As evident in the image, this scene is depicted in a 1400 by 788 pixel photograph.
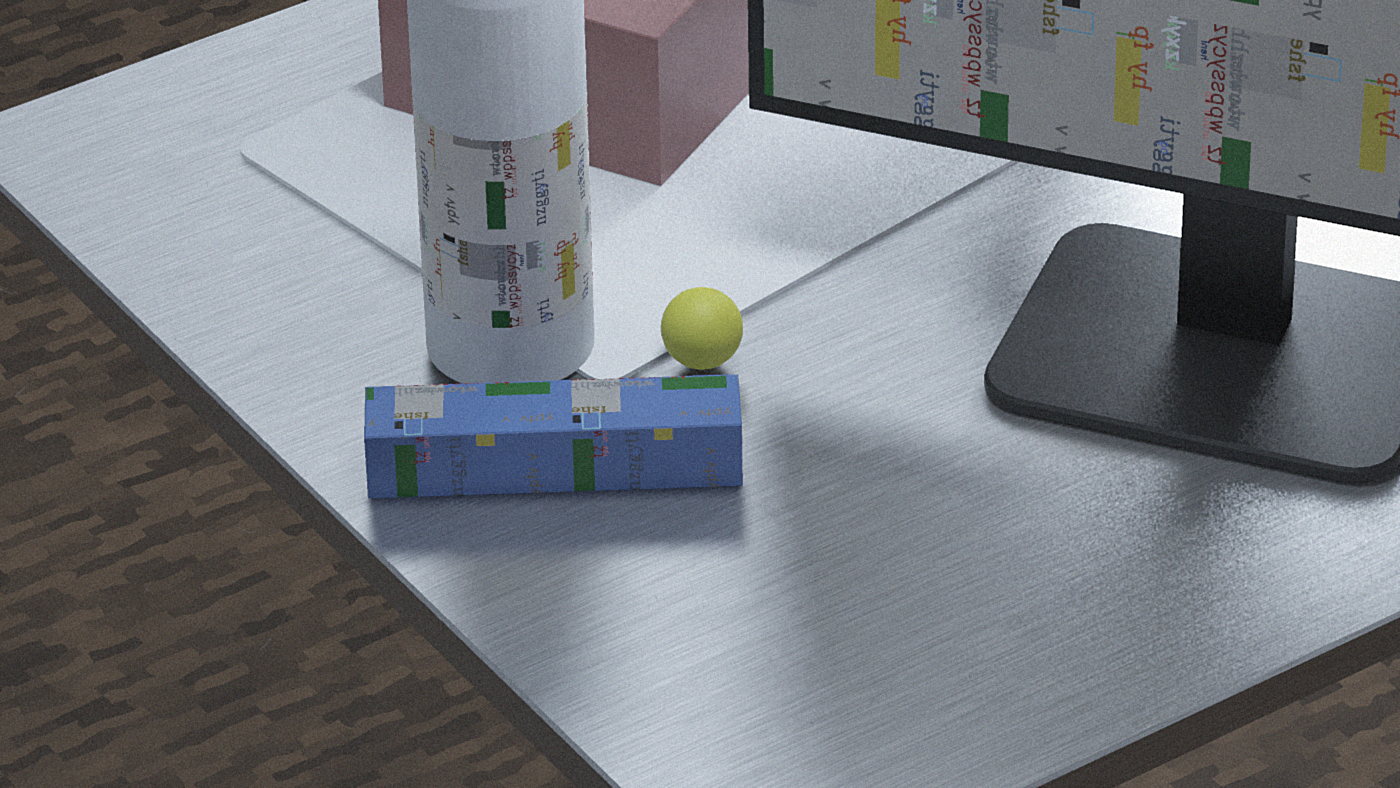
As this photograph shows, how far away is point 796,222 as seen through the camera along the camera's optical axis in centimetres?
289.9

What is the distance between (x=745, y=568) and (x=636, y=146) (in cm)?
34.3

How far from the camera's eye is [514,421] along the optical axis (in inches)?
106.22

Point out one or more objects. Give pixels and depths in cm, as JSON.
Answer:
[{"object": "box", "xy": [553, 436], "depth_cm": 269.3}]

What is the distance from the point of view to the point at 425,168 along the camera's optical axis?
8.935ft

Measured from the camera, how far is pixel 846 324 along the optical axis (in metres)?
2.828

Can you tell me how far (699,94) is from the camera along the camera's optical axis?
2939mm

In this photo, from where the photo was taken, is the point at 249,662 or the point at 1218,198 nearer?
the point at 1218,198

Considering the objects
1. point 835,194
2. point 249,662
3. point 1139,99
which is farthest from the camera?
point 249,662

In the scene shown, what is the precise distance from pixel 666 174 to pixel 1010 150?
0.239 meters

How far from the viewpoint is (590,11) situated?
2893 mm

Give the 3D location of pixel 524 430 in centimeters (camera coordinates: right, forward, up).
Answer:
(-8.8, 269.2, -1.8)

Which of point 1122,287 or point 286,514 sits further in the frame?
point 286,514

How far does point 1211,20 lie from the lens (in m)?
2.678

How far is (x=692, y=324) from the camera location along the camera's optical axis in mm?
2764

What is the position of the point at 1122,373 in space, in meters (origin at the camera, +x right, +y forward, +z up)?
(0.217, 2.772, 0.011)

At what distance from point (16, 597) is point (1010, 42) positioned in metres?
1.348

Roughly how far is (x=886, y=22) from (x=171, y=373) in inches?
16.51
